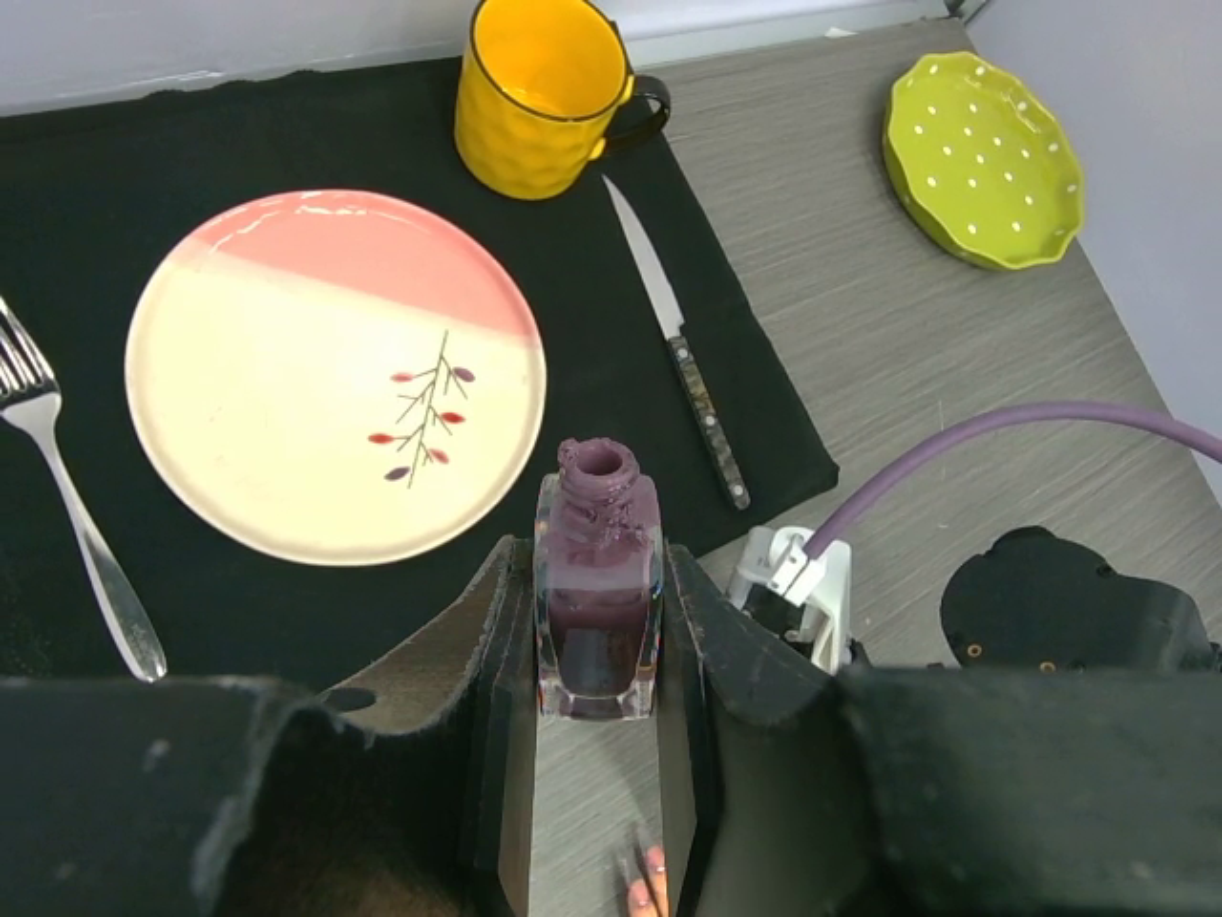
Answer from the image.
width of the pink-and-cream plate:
210 mm
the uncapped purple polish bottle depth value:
114 mm
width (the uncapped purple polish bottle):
19 mm
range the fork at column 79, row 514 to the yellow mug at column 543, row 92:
345 mm
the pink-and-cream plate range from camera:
398 mm
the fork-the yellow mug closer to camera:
the fork
